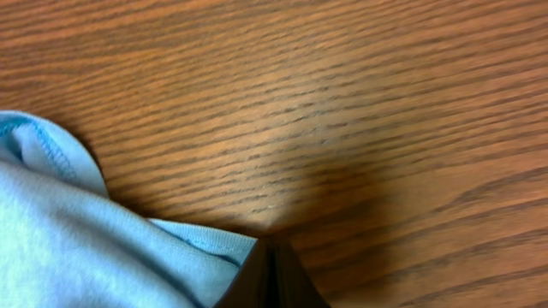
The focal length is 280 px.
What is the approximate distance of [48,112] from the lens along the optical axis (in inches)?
4.81

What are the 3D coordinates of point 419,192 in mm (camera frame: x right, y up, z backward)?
(54, -15, -101)

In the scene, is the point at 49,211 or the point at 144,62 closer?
the point at 49,211

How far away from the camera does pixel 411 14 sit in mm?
105

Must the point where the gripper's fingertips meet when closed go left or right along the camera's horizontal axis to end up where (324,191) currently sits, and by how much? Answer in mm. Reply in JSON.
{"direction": "right", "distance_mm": 20}

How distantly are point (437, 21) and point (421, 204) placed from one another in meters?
0.068

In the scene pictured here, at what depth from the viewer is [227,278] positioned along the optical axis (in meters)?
0.103

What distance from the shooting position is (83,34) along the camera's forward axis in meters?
0.123

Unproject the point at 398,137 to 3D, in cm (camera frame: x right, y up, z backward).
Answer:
(4.7, 0.6, -10.3)

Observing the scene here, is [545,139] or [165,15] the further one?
[165,15]

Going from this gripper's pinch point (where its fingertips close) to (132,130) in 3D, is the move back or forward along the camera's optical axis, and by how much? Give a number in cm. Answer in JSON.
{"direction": "forward", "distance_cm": 2.2}

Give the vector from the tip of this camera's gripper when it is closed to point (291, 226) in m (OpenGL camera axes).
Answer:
(0.008, 0.007, -0.011)

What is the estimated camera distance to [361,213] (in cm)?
10.3

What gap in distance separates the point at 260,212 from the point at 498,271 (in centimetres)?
8.6

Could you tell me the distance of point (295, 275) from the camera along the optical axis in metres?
0.067

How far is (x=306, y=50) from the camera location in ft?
0.358

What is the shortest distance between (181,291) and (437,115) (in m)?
0.114

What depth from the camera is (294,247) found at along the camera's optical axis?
0.345 ft

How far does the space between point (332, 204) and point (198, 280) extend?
57 millimetres

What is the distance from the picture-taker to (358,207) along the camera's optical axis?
0.338 ft

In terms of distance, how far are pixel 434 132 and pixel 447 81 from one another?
0.064ft

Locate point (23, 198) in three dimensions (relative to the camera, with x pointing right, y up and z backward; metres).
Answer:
(-0.081, -0.015, -0.089)

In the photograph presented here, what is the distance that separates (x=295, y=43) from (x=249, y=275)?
8.6 centimetres

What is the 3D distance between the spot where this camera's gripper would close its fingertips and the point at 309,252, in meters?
0.017
